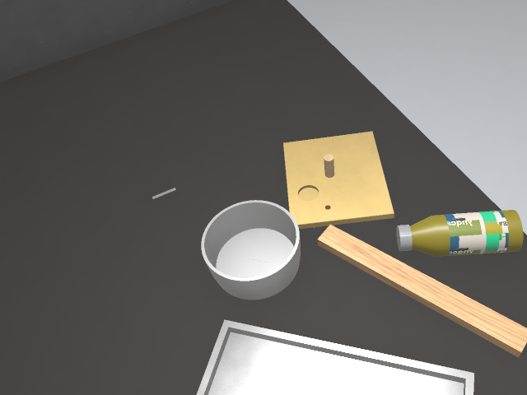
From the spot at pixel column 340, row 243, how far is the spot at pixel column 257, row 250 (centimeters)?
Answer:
10.3 centimeters
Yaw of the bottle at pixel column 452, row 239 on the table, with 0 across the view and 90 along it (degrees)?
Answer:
1 deg
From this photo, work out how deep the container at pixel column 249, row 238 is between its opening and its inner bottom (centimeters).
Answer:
4.7 centimeters
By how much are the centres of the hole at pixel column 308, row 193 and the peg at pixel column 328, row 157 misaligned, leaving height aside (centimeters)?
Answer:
4.3 centimeters
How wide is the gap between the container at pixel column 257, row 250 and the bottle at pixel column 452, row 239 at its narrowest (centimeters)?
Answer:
11.3 centimeters
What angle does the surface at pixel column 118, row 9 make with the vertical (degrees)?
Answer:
0 deg
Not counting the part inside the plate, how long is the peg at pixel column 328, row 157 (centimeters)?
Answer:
3.2 centimeters
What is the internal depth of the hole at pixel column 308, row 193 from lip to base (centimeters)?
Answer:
0.5 centimeters
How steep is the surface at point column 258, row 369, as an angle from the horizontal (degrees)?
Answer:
0 deg
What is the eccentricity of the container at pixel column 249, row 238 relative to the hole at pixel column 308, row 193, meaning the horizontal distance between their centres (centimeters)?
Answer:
11.9 centimeters
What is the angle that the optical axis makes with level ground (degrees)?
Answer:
48 deg
